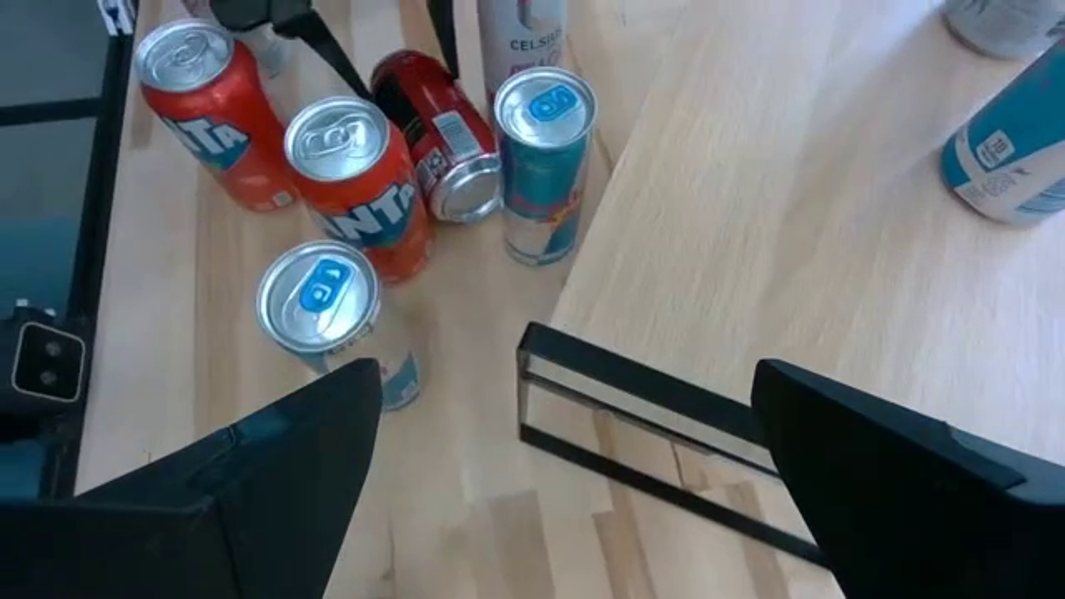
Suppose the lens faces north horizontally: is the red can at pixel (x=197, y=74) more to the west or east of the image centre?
west

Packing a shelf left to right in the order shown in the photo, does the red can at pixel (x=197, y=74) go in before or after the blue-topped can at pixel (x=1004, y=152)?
before

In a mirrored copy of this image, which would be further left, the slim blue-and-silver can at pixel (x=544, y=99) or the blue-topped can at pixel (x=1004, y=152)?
the blue-topped can

